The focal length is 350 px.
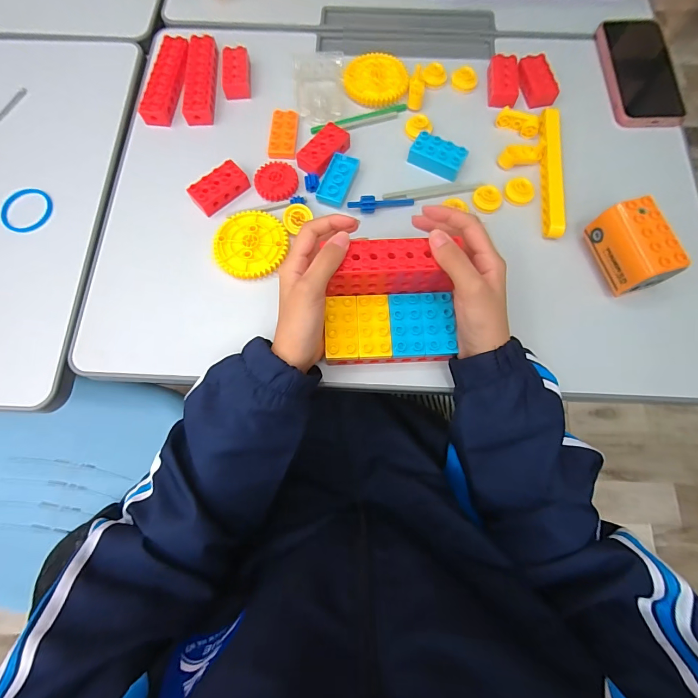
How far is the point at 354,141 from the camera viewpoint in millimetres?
431

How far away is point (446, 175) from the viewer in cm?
41.8

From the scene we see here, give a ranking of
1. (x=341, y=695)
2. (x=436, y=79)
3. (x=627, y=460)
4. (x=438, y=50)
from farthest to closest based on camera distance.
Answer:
(x=627, y=460) → (x=438, y=50) → (x=436, y=79) → (x=341, y=695)

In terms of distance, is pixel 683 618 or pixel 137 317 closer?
pixel 683 618

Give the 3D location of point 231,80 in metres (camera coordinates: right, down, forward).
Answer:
(-0.146, -0.334, 0.437)

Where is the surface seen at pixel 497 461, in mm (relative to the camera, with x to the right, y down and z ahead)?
(128, 98, 304)

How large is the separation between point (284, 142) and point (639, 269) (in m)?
0.403

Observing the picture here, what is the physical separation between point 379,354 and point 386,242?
101mm

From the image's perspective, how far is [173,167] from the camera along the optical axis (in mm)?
449

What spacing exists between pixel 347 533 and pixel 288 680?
5.35 inches

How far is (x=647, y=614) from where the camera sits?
0.276 metres

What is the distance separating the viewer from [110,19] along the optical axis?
3.612 feet

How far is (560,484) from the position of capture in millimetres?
295

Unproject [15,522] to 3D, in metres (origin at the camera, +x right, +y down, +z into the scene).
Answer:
(-0.544, 0.283, 0.573)

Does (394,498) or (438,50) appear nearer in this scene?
(394,498)

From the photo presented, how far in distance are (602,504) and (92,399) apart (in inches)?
46.97

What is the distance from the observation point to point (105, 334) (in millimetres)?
392

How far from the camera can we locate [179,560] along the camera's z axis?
27.6 centimetres

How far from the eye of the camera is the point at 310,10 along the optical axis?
531 mm

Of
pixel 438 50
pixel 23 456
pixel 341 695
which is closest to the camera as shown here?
pixel 341 695

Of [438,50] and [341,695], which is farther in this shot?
[438,50]

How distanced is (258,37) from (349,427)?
52.0cm

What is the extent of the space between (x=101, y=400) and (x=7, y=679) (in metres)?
0.574
